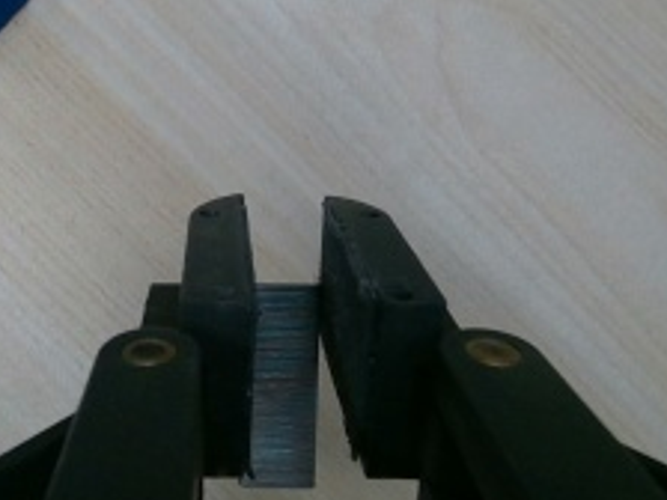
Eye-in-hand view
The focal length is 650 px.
**I'm wondering how far pixel (16, 385) is from the staple strip located at (284, 397).
A) 25.3 cm
B) 10.7 cm
C) 7.0 cm
D) 16.4 cm**
C

**dist pixel (516, 153) to pixel (549, 102)?
A) 5.8 cm
B) 2.9 cm
C) 11.7 cm
D) 1.4 cm**
D

**Relative to the camera, is pixel (81, 358) nearer than the staple strip located at (284, 397)?
A) No
B) Yes**
A

**What's the distance to pixel (495, 376) from the camera position?
A) 10.2 cm
B) 7.2 cm
C) 5.0 cm
D) 14.5 cm**
B

**Distance of pixel (55, 10) from camera < 6 cm?
A) Yes
B) No**
B

**Who is nearer to the camera, pixel (16, 385) or pixel (549, 102)?
A) pixel (549, 102)
B) pixel (16, 385)**
B

**Depth reading at pixel (114, 278)?
A) 22.7 cm
B) 13.5 cm**
B

